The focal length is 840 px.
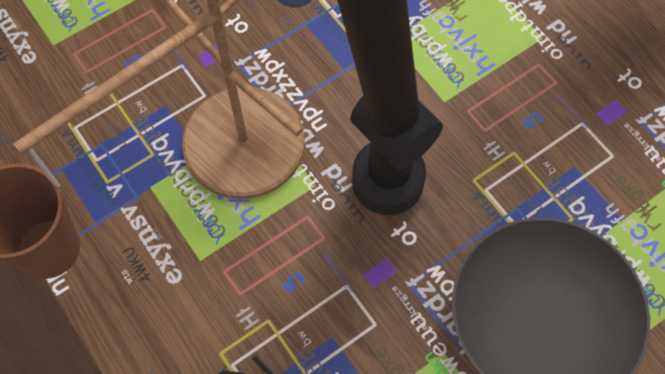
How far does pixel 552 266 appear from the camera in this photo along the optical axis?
0.826m

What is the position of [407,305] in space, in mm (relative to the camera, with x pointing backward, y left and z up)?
(-820, -73, -116)

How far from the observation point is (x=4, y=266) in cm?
179.9

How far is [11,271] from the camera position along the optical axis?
1794 millimetres

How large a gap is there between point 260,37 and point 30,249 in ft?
1.310

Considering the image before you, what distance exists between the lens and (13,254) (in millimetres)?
645

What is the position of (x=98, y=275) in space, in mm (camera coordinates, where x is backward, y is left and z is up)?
(-833, 233, -88)

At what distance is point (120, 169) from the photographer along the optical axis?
2.885ft

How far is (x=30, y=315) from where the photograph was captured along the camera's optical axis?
5.758 ft

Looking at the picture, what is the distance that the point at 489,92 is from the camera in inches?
36.05

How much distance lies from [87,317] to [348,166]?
303 millimetres

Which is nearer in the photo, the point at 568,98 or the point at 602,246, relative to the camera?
the point at 602,246

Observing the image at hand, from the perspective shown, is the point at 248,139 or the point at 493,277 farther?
the point at 248,139

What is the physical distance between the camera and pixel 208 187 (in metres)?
0.859

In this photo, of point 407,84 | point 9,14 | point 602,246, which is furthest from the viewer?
point 9,14

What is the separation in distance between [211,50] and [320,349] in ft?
0.984

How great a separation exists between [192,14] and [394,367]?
0.459 metres
